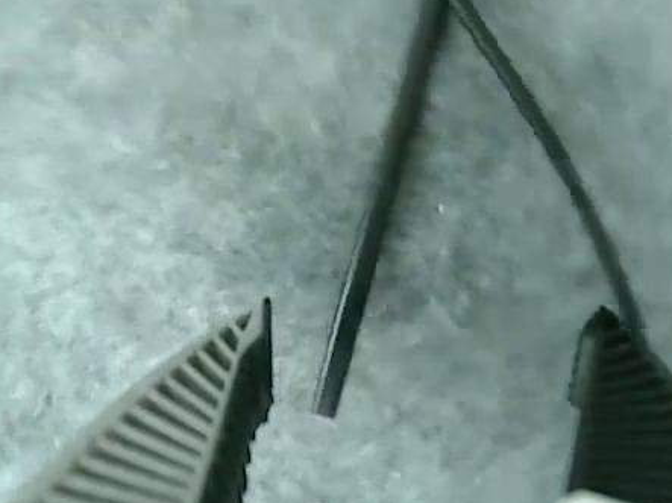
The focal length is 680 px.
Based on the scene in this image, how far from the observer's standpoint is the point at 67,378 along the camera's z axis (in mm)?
151

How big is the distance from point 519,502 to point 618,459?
60mm

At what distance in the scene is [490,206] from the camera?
0.132m

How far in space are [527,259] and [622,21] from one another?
1.87 inches

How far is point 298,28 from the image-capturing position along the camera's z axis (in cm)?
13.2

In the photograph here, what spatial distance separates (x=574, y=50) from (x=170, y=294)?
0.094 m

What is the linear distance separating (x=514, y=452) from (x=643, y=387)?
46 mm

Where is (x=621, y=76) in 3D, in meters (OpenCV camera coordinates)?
(0.053, -0.033, 0.125)

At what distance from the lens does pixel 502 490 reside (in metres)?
0.141

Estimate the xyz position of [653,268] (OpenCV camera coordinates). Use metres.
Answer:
(0.060, 0.003, 0.130)

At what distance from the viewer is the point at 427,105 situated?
5.15 inches

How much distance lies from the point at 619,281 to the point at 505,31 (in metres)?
0.053

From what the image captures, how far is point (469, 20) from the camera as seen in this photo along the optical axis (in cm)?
12.7

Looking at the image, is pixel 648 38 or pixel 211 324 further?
pixel 211 324

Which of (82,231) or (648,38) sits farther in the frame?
(82,231)

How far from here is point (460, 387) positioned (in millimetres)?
139

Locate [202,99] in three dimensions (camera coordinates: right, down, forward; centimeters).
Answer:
(-2.7, -3.1, 13.7)

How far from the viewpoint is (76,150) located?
142 millimetres

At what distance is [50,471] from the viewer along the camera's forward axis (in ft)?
0.278

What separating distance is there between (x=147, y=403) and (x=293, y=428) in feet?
0.177
